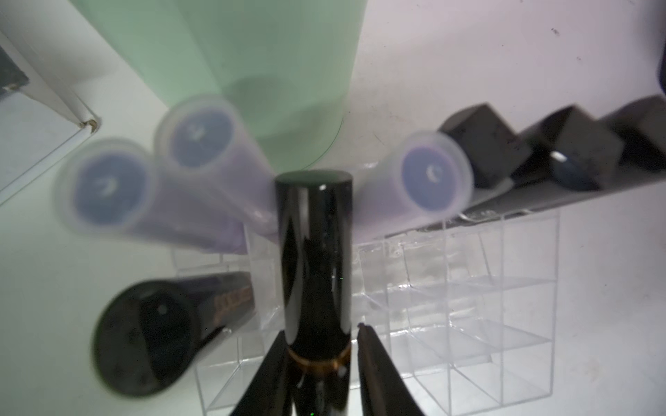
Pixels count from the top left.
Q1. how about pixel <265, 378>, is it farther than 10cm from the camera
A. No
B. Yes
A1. A

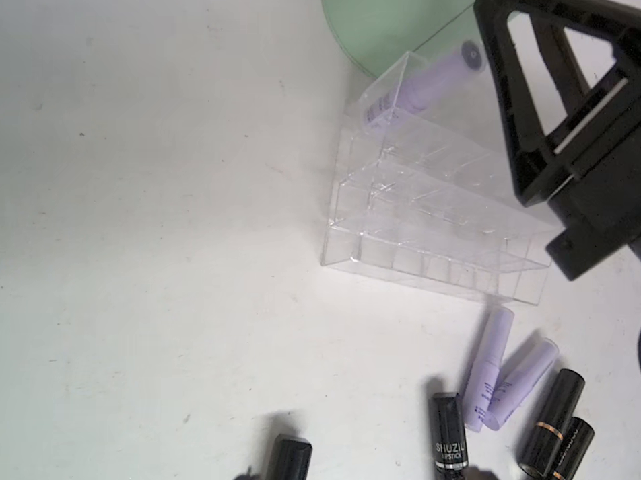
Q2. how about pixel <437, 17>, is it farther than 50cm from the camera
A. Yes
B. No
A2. B

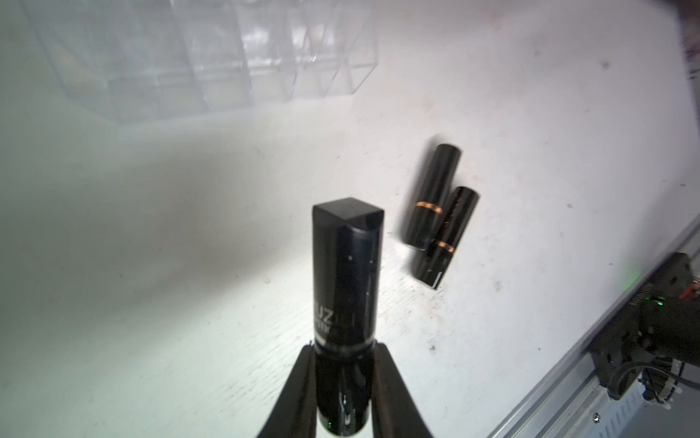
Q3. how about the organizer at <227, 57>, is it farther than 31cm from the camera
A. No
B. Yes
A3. A

